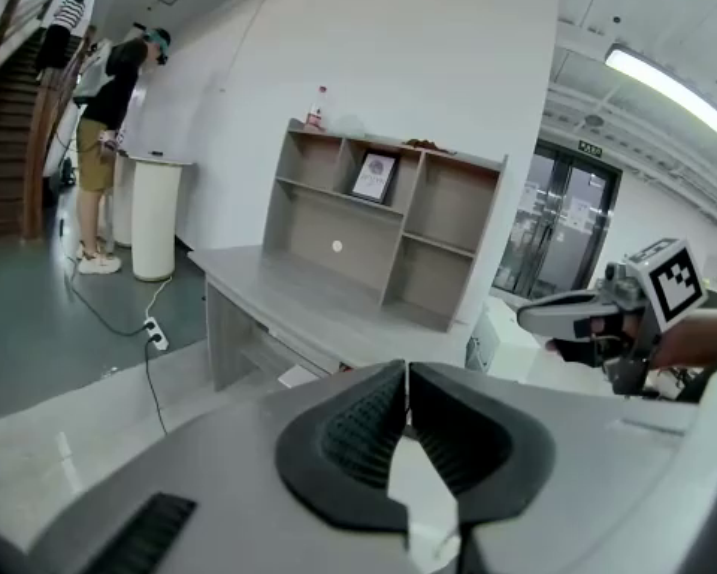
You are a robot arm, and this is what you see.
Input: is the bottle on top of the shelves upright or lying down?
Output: upright
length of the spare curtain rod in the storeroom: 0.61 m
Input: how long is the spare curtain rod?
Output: 0.61 m
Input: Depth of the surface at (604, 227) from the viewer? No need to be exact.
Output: Around 2070 mm
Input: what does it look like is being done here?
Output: someone seems to be using hand-held grippers around a grey desk with shelves, maybe to record a demo.
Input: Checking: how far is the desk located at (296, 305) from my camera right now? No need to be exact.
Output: Around 695 mm
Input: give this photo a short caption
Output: gripper view of a grey desk with shelves
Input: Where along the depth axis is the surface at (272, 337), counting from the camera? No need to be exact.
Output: Around 1148 mm
